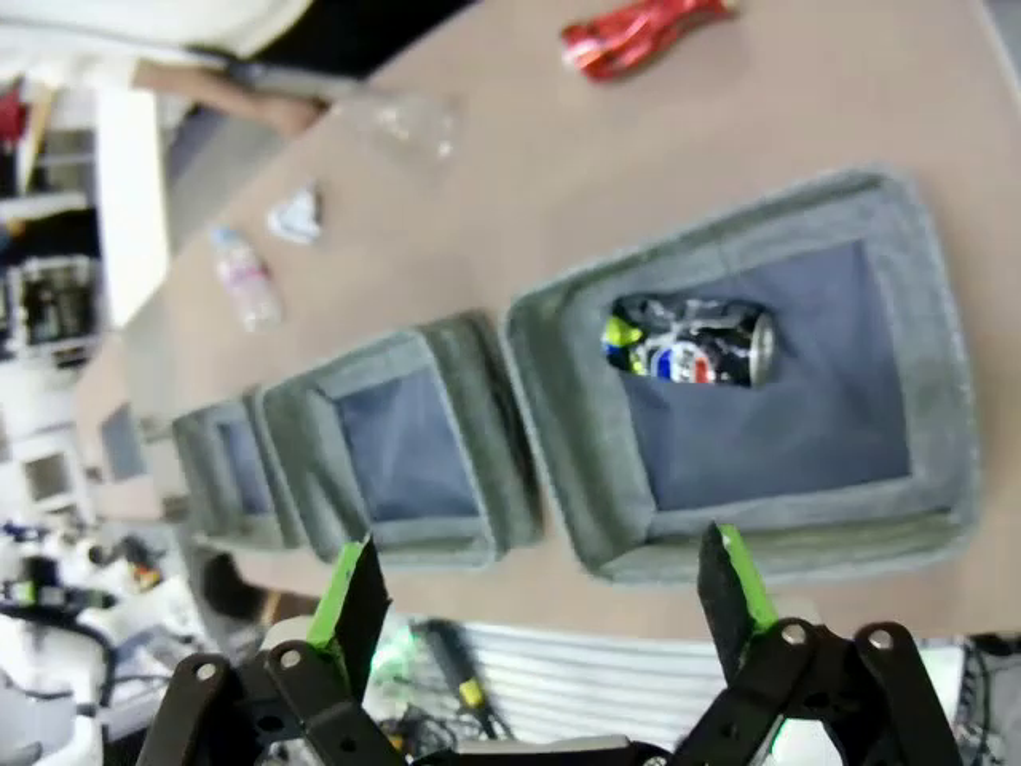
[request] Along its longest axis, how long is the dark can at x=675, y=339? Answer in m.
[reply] 0.114 m
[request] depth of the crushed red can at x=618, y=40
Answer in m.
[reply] 0.344 m
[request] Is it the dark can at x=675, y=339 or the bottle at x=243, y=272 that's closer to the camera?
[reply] The dark can
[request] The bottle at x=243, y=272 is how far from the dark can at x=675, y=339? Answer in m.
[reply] 0.566 m
